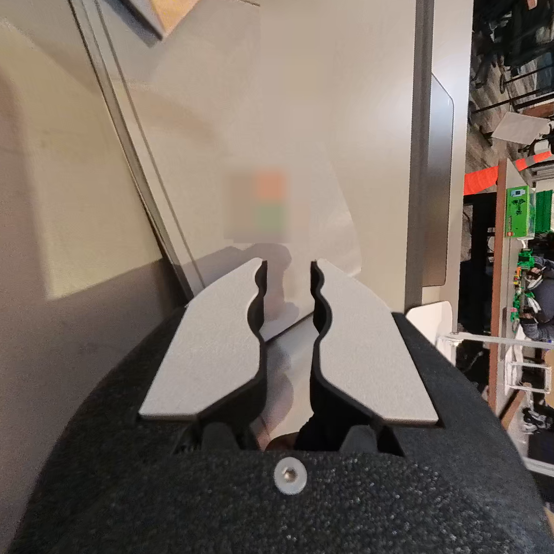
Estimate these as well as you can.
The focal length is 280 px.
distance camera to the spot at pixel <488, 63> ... 2947 mm.
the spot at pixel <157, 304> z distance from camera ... 135 mm.
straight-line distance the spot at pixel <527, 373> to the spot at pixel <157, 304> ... 2318 mm.
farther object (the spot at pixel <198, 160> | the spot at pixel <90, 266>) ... The spot at pixel <198, 160>.
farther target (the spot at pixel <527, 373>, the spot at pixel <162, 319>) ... The spot at pixel <527, 373>.
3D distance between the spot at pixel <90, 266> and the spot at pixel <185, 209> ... 45 mm.
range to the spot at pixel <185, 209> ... 133 mm.
